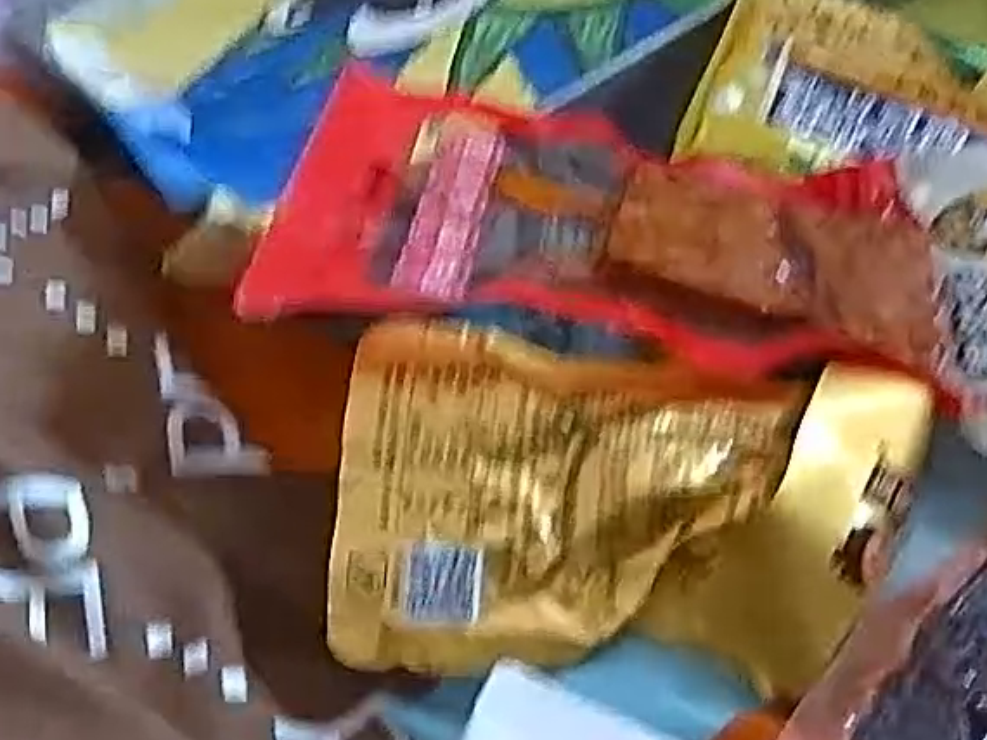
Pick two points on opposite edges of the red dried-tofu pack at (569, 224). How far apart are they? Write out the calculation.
Actual size ≈ 12.9 cm
Endpoints: (285, 191), (933, 268)
Size in the image = √((933 − 285)² + (268 − 191)²) = 653 px
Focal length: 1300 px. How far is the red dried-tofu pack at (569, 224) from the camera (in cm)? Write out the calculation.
Distance = focal length × actual size ÷ size in the image = 1300 × 12.9 ÷ 653 = 25.7 cm
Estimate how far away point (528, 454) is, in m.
0.23
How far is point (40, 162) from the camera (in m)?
0.31
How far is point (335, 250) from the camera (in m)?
0.24
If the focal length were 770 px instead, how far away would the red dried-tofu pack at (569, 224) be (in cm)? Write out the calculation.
Distance = focal length × actual size ÷ size in the image = 770 × 12.9 ÷ 653 = 15.2 cm
